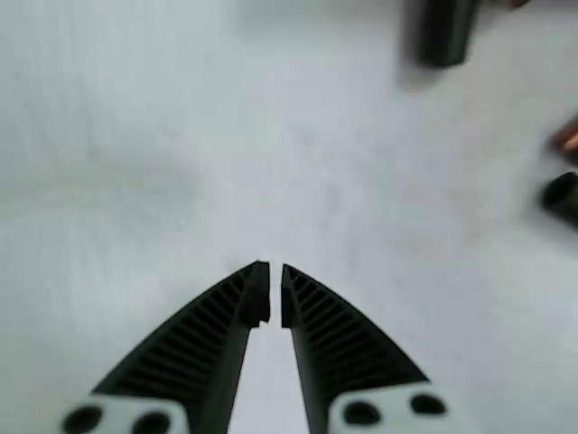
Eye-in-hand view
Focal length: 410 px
Camera-to-sleeve at (447, 31) range?
A: 90 millimeters B: 153 millimeters
B: 153 millimeters
Camera-to-point at (536, 292) range?
A: 67 millimeters B: 305 millimeters C: 184 millimeters D: 111 millimeters
C: 184 millimeters
Camera-to-point at (399, 273) range?
A: 186 millimeters B: 374 millimeters
A: 186 millimeters
Camera-to-point at (187, 97) range?
A: 176 millimeters B: 471 millimeters C: 108 millimeters D: 288 millimeters
A: 176 millimeters
